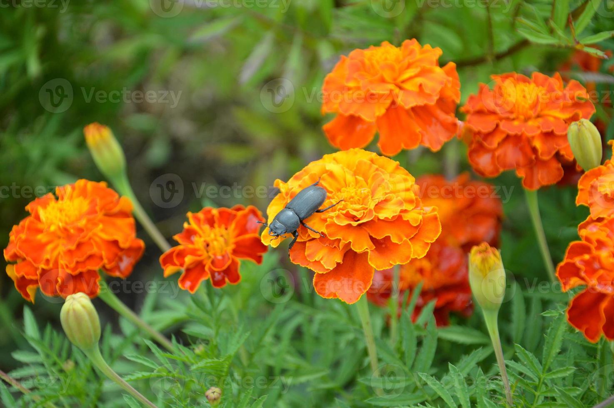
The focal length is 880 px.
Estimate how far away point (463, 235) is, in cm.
37.9
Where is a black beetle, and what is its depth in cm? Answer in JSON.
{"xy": [299, 212], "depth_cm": 28.5}
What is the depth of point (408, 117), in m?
0.319
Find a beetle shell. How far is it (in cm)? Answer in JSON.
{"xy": [307, 201], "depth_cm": 28.5}
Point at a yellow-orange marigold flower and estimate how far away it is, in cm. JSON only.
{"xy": [357, 221], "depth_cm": 28.3}
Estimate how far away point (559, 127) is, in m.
0.314
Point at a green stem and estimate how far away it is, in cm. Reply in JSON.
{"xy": [540, 231], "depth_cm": 33.5}
